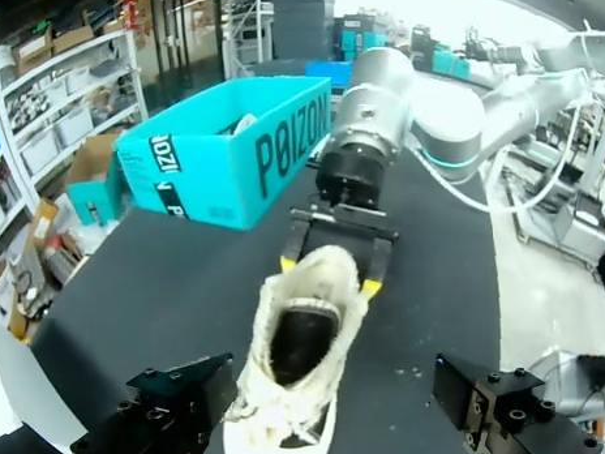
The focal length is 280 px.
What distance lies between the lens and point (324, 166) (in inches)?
11.09

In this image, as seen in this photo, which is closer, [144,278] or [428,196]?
[144,278]

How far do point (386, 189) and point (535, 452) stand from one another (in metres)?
0.492

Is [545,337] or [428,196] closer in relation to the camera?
[428,196]

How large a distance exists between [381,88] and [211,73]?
3.844 metres

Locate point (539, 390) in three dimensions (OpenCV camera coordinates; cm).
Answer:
(7.1, 4.7, 4.9)

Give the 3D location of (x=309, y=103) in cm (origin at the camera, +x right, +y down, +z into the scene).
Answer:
(0.9, -24.7, 51.3)

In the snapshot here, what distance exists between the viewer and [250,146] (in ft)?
1.207

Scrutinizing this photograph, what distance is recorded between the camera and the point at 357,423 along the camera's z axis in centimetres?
21.1

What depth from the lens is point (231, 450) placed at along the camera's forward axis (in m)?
0.166

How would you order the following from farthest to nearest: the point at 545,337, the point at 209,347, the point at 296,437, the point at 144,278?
the point at 545,337 > the point at 144,278 > the point at 209,347 > the point at 296,437

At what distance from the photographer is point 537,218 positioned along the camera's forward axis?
1.406 metres

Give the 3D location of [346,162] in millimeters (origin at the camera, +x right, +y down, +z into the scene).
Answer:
(43, -66, 271)

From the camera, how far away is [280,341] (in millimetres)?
215

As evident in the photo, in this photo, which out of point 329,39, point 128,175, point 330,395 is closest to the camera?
point 330,395

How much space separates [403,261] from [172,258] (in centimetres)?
34.4

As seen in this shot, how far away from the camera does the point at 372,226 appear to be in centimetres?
30.5

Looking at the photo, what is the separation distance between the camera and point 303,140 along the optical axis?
0.528 metres

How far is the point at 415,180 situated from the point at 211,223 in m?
0.394

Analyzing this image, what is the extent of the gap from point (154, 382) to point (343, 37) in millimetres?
1964

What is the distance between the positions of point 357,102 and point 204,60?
376.7 cm

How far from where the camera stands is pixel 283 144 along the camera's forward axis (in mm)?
454

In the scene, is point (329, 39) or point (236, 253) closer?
point (236, 253)
